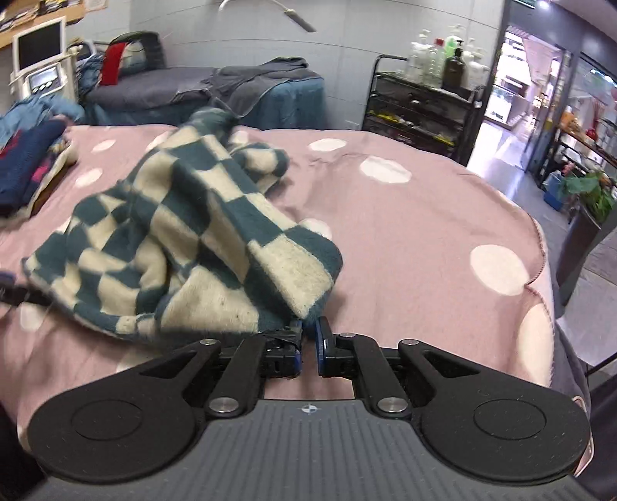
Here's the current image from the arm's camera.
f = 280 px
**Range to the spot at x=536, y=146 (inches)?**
116.0

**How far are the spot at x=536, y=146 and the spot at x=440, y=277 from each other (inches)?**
171.9

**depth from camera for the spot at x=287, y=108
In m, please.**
1.041

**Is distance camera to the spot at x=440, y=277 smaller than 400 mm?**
Yes

